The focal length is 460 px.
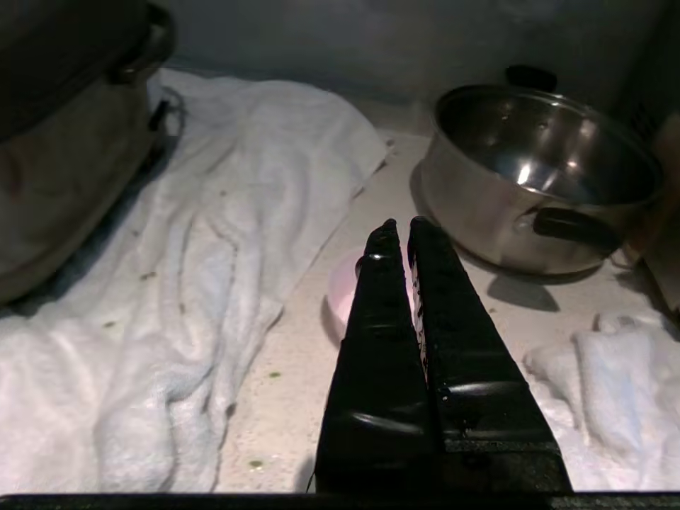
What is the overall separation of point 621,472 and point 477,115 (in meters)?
0.390

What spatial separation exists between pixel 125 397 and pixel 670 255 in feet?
1.561

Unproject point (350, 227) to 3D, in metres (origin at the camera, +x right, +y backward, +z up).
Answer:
(0.012, -0.483, 0.029)

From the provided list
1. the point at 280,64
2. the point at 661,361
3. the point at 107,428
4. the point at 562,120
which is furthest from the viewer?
the point at 280,64

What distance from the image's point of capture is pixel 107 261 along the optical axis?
40.7 cm

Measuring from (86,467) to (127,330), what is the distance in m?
0.098

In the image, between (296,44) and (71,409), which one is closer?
(71,409)

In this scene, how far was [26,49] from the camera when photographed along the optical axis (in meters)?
0.295

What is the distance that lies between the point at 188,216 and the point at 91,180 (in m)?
0.086

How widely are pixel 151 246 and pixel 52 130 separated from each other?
12.8cm

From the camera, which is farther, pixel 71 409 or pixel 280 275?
pixel 280 275

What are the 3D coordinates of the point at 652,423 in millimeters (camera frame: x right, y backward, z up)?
(218, -299, -118)

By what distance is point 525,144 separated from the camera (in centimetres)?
53.9

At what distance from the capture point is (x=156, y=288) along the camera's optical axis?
1.243ft

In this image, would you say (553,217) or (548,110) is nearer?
(553,217)

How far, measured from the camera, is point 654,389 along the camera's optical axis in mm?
314

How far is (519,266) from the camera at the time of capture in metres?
0.411

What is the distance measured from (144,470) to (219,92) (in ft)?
1.614

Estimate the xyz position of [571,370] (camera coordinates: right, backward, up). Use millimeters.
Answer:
(169, -318, -84)

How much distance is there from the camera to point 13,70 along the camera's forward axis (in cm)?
28.6

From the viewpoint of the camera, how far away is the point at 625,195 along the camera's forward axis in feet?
1.491

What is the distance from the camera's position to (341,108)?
1.918ft

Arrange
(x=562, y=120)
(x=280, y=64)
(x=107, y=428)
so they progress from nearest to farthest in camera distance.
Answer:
1. (x=107, y=428)
2. (x=562, y=120)
3. (x=280, y=64)
